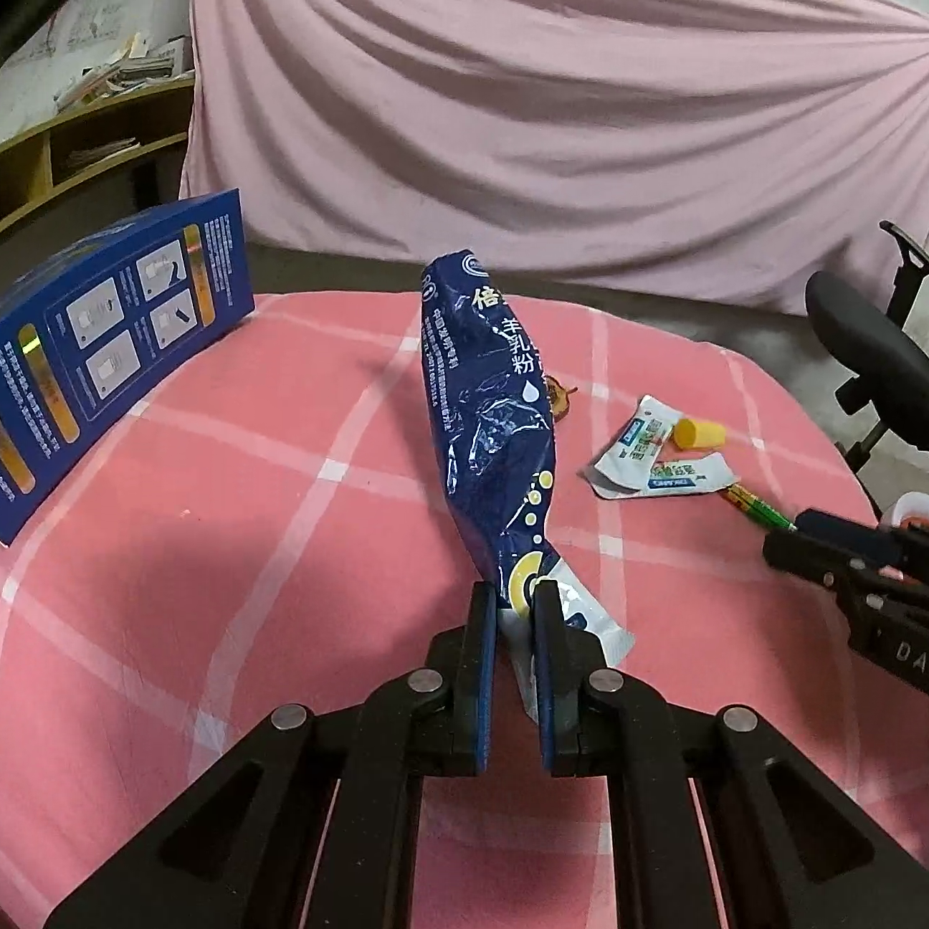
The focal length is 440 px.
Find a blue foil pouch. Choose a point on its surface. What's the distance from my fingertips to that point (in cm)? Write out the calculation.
Where the fingertips would meet: pixel (509, 598), depth: about 13.1 cm
Blue foil pouch: pixel (492, 425), depth: about 12.9 cm
Ahead = object depth - fingertip depth = 12.9 - 13.1 = -0.2 cm
Right of the fingertips: about -0.5 cm
Down from the fingertips: about -5.2 cm
Straight-line distance = sqrt(ahead^2 + right^2 + down^2) = sqrt((-0.2)^2 + (-0.5)^2 + (-5.2)^2) = 5.2 cm
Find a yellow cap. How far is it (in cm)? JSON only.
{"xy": [692, 435], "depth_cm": 20.3}
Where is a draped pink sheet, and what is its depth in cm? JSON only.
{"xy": [720, 150], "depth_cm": 63.6}
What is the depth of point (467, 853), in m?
0.077
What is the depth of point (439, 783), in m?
0.088
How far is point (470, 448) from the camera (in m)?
0.130
